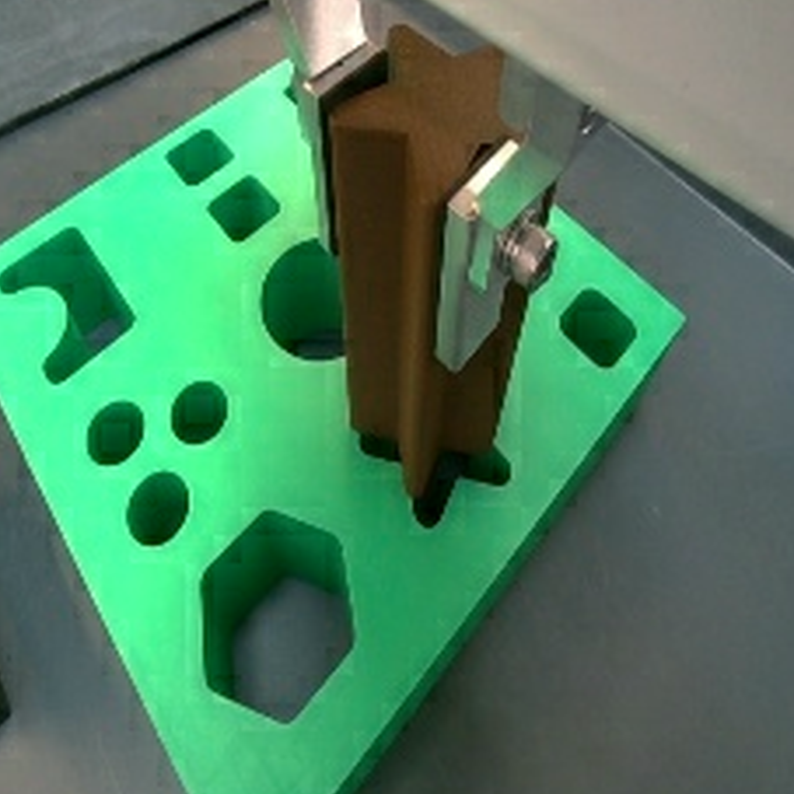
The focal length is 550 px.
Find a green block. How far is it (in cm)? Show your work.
Location: (141, 344)
Opposite edges: (5, 243), (490, 600)
Size in pixels = √((490 − 5)² + (600 − 243)²) = 602 px
True size ≈ 24.1 cm
Distance from the camera = focal length × true size ÷ size in pixels = 550 × 24.1 ÷ 602 = 22.0 cm
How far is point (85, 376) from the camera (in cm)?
21.7
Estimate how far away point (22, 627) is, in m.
0.224
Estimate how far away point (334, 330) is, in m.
0.288
